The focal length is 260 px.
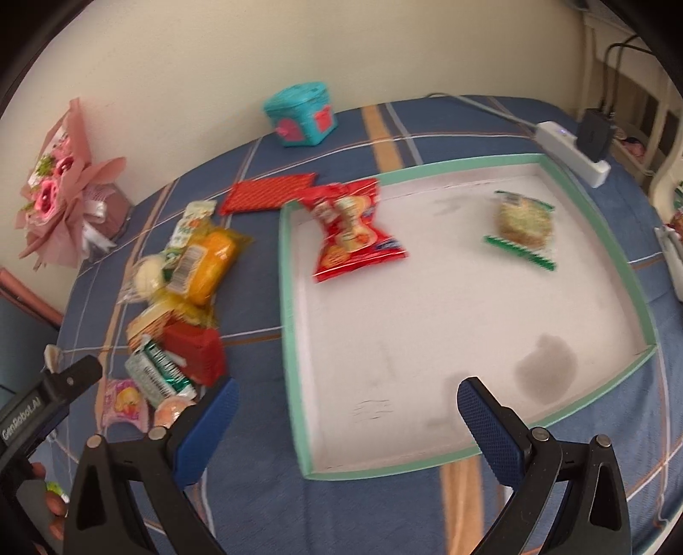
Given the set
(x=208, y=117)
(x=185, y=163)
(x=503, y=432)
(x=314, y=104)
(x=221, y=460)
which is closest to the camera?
(x=503, y=432)

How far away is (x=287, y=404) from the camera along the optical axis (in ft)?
0.595

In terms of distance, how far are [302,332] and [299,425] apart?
73mm

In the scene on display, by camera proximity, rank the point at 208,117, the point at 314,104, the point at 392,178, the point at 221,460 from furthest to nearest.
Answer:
the point at 208,117 > the point at 314,104 > the point at 392,178 > the point at 221,460

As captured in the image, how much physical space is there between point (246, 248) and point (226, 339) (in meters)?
0.101

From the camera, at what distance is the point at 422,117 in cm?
30.8

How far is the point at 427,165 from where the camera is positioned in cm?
21.7

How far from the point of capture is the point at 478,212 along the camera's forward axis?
21.3cm

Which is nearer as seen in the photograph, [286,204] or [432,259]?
[432,259]

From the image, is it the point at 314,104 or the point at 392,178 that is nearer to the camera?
the point at 392,178

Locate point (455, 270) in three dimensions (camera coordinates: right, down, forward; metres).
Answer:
(0.086, -0.024, 0.194)

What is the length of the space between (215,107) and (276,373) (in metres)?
0.460

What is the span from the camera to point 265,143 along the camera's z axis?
380 millimetres

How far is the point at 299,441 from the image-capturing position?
0.141 m

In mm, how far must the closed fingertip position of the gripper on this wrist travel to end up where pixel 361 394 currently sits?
51

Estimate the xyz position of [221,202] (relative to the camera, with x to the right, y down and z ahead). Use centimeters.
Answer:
(-17.4, -13.8, 32.0)

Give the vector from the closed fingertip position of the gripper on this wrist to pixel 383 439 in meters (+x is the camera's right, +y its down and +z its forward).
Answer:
(0.023, 0.055, 0.026)

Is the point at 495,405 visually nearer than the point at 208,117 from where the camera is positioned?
Yes

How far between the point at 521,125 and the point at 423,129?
170 mm

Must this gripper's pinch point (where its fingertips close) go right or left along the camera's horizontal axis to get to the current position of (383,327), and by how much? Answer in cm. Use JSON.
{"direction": "right", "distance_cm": 2.6}

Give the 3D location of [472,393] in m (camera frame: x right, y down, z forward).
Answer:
(0.049, 0.036, 0.090)

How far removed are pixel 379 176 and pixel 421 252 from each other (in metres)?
0.082

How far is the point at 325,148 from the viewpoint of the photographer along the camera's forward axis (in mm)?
317

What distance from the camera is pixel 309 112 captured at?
284mm

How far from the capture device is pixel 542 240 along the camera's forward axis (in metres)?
0.163

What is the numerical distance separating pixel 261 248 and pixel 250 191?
0.093 metres

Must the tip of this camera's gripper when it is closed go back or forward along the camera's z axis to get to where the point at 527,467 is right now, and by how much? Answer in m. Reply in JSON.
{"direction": "back", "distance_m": 0.078}
